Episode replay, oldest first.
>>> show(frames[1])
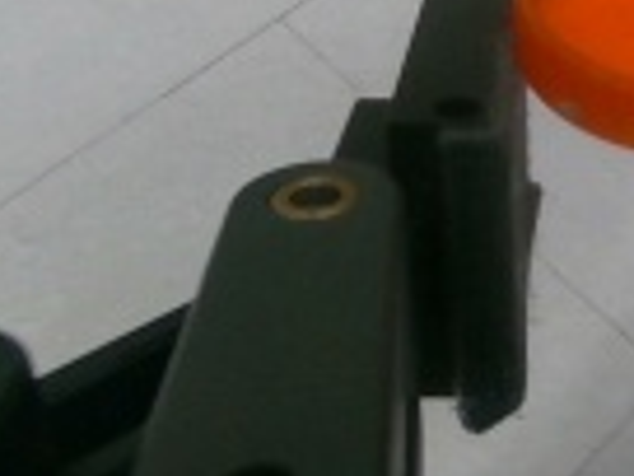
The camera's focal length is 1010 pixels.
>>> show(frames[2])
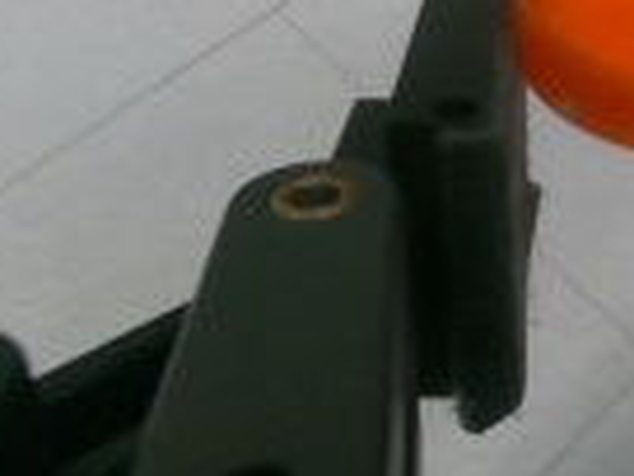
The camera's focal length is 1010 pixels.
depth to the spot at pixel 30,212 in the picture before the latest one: 169 mm
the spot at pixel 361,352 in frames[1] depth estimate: 66 mm
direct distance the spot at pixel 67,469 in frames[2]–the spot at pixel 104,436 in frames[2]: 5 mm
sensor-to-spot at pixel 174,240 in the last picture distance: 164 mm
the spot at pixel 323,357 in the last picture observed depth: 65 mm
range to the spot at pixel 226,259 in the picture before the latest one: 76 mm
